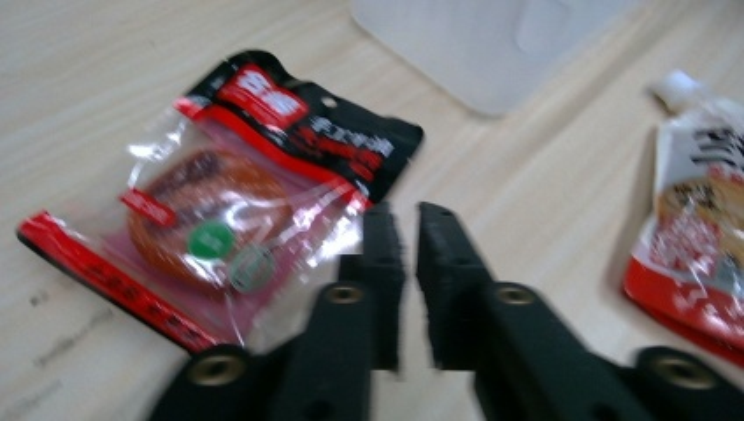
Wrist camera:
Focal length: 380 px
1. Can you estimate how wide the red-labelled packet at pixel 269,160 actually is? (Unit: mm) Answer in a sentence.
The true width of the red-labelled packet at pixel 269,160 is 138 mm.
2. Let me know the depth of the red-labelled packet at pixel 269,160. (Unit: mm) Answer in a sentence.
The picture puts the red-labelled packet at pixel 269,160 at a depth of 182 mm.
